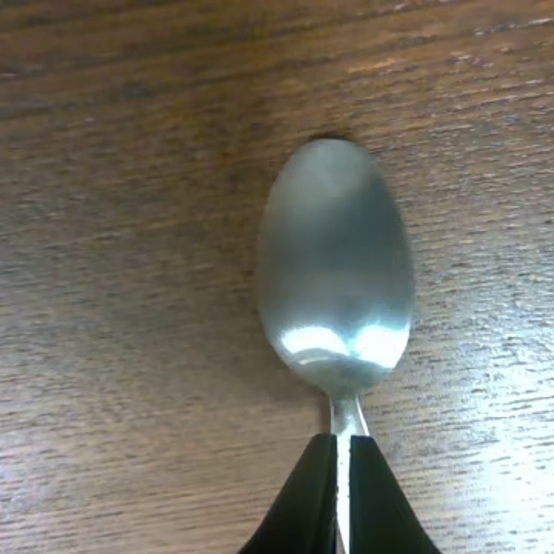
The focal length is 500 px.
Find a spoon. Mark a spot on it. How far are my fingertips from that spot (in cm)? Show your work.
Where the fingertips would meet: at (337, 458), depth: about 9.5 cm
Spoon: at (334, 254), depth: about 8.7 cm
Forward = object depth - fingertip depth = 8.7 - 9.5 = -0.8 cm
Right of the fingertips: about -0.1 cm
Down from the fingertips: about -3.8 cm
Straight-line distance = sqrt(forward^2 + right^2 + down^2) = sqrt((-0.8)^2 + (-0.1)^2 + (-3.8)^2) = 3.9 cm
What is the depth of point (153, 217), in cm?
8.9
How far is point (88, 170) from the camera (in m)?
0.085
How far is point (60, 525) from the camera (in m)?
0.117
